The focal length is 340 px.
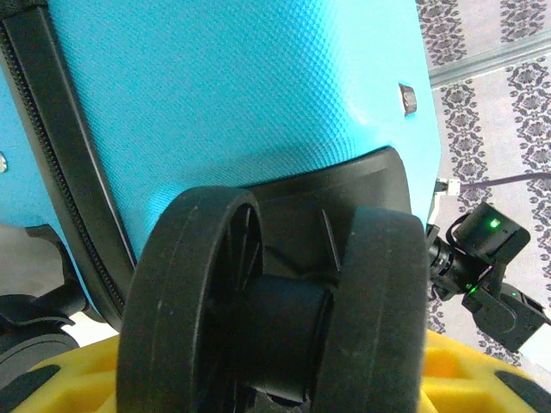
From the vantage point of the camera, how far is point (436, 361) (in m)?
0.072

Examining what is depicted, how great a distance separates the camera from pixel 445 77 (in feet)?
2.674

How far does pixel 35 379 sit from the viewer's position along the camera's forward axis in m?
0.061

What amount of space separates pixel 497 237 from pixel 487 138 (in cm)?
45.2

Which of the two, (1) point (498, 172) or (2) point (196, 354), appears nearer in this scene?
(2) point (196, 354)

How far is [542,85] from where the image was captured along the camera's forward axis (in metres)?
0.713

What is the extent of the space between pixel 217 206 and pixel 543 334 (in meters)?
0.483

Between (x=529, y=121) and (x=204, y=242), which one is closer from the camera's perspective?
(x=204, y=242)

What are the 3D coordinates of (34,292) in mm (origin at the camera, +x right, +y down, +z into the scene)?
(-150, 53, 213)

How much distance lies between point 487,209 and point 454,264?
0.082m

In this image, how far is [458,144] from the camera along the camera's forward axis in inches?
31.40

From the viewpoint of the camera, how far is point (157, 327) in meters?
0.054

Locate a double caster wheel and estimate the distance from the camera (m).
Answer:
(275, 318), 0.067 m

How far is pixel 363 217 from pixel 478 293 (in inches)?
17.05

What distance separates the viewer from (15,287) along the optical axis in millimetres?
206

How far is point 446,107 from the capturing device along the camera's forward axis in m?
0.820

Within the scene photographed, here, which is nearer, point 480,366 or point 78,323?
point 480,366

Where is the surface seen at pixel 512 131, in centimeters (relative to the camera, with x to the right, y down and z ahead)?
(53.4, -17.2, 73.7)
